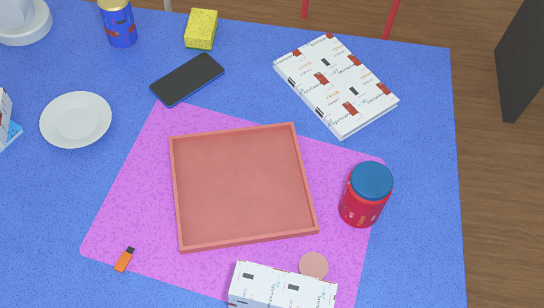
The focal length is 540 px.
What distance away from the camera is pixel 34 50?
1.185m

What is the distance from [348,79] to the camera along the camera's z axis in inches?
45.84

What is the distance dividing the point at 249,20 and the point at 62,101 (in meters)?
1.437

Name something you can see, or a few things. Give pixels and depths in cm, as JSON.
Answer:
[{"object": "plate", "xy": [75, 119], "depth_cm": 109.2}, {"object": "phone", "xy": [187, 79], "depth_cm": 115.5}, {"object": "sponge", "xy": [201, 29], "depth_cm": 119.1}, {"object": "cap", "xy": [313, 265], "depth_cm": 94.5}]

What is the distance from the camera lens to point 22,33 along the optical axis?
1.163 m

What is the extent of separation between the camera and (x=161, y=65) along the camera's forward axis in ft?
3.880

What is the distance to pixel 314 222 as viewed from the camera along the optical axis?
0.987 metres

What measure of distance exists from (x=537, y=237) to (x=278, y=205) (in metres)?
1.333

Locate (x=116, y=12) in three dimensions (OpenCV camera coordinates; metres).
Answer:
(-0.320, -0.291, 1.104)

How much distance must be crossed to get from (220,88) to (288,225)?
1.147 ft

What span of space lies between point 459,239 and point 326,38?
1.729 feet

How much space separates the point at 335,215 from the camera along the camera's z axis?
101.6 centimetres

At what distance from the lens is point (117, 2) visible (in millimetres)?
1107

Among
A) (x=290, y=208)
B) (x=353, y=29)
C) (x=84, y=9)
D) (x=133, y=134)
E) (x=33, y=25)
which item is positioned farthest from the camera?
(x=353, y=29)

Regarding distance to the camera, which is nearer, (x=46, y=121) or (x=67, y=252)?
(x=67, y=252)

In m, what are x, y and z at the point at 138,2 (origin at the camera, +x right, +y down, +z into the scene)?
(-0.604, -0.685, 2.431)

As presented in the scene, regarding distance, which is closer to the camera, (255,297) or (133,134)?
(255,297)

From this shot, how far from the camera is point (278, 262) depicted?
963 mm
